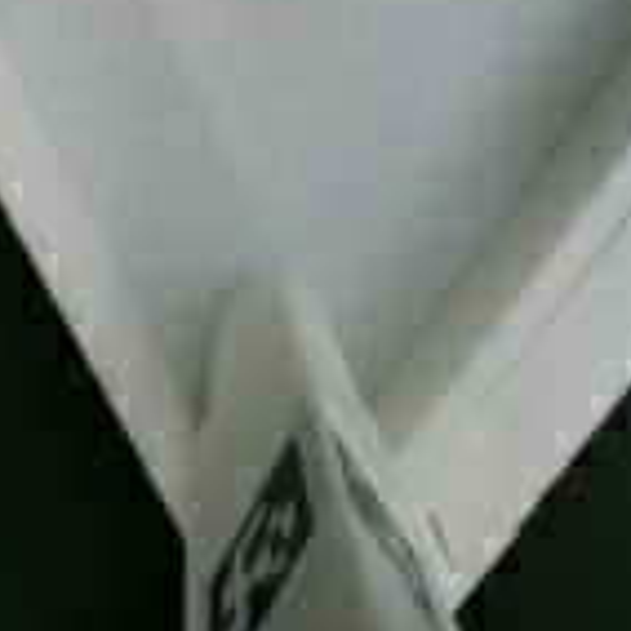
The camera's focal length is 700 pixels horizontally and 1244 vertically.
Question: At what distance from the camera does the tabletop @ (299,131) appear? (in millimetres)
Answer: 175 mm

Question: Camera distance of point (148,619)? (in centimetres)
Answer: 18.9 cm

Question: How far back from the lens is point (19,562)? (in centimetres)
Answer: 18.2 cm

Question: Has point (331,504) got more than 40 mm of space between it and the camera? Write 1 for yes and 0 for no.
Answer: 1

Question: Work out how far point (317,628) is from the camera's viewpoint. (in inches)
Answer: 3.2 in

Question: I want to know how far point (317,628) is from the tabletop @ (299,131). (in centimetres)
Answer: 10.6 cm

